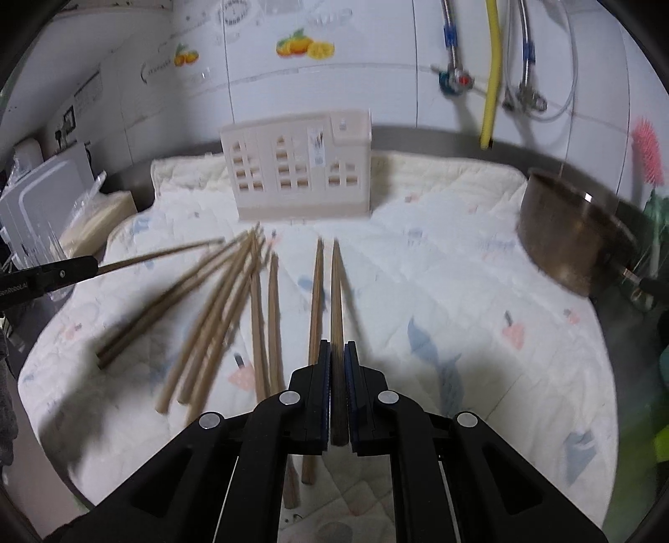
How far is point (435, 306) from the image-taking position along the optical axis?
0.679 feet

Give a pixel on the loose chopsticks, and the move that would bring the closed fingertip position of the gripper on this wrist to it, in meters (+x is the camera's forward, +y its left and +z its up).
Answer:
(218, 313), offset (0.081, 0.103, 0.010)

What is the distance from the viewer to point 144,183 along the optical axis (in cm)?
46.1

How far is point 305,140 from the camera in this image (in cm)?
26.6

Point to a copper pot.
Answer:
[573,238]

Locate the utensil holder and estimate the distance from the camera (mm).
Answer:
(301, 176), 299 mm

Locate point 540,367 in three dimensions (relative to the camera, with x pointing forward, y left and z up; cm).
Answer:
(14.6, -16.2, -6.5)

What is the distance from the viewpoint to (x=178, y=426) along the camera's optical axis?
0.133 metres

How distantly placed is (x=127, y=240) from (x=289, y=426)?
18.37 inches

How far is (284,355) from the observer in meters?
0.180

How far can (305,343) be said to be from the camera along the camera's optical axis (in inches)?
7.39

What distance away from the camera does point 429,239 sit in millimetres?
287

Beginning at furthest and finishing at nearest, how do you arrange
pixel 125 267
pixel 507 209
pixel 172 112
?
pixel 172 112, pixel 507 209, pixel 125 267

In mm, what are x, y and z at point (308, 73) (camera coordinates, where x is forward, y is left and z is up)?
(323, 42, 354)

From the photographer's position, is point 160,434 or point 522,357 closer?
point 160,434

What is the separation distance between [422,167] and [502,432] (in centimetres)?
38.3

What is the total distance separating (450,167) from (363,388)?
0.403 m

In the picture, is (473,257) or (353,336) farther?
(473,257)

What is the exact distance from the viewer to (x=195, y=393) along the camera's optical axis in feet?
0.502

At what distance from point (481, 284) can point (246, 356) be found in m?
0.222
